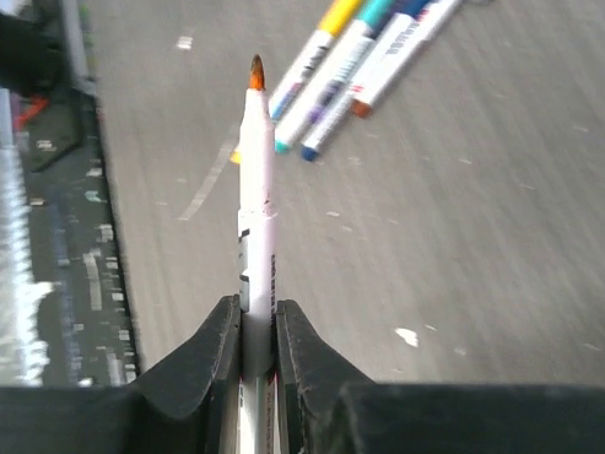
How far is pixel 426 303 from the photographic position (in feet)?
0.846

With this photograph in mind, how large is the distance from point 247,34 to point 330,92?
3.74 inches

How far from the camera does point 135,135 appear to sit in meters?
0.388

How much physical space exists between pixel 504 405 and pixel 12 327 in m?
0.477

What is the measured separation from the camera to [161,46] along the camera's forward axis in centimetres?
39.3

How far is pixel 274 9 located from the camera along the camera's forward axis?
13.57 inches

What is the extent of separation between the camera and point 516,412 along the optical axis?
0.034 meters

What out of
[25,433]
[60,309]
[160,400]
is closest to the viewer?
[25,433]

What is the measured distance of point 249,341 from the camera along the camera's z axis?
125mm

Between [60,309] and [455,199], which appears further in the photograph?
[60,309]

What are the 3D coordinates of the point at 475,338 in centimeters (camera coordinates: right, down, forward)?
(8.6, 5.5, 24.4)

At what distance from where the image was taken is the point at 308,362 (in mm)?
91

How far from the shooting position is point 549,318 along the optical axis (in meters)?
0.231

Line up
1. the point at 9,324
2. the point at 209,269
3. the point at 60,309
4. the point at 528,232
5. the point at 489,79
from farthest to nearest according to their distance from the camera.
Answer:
the point at 9,324, the point at 60,309, the point at 209,269, the point at 489,79, the point at 528,232

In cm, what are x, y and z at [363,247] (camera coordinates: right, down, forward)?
(3.5, 1.2, 28.0)

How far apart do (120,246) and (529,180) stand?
0.288m

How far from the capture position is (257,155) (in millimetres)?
129

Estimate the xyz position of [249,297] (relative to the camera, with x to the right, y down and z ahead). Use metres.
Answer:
(-0.014, 0.019, 0.129)

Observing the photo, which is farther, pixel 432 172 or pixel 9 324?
pixel 9 324

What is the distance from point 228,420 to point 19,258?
419 mm

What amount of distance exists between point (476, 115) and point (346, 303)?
12.3 cm

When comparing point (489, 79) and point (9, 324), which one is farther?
point (9, 324)

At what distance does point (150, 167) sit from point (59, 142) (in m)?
0.114
